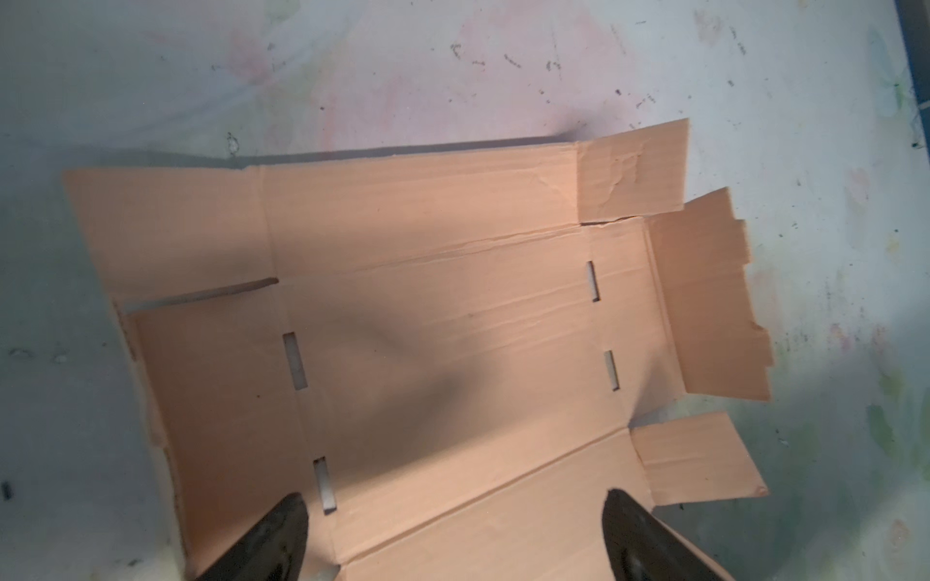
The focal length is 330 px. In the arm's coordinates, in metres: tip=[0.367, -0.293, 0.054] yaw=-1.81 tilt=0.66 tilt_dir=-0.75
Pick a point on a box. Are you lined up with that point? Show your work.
Box: at (405, 329)
Spot straight below the gripper: (412, 460)
Gap right in the picture ≈ -0.003 m
Gap up in the picture ≈ 0.050 m
Picture right, in the arm's axes = (cos(yaw), sin(yaw)) = (cos(-1.81), sin(-1.81)) = (-0.237, -0.972)
Picture up, in the arm's axes = (-sin(yaw), cos(yaw)) = (0.972, -0.237)
Move = gap right * picture right + gap up * picture up = -0.003 * (-0.237, -0.972) + 0.050 * (0.972, -0.237) = (0.049, -0.009) m
Target = tip + move = (0.367, -0.293) + (0.049, -0.009) = (0.416, -0.302) m
Length of the move = sqrt(0.049^2 + (-0.009)^2) = 0.050 m
Lined up (within 0.02 m)? 0.050 >= 0.02, so no
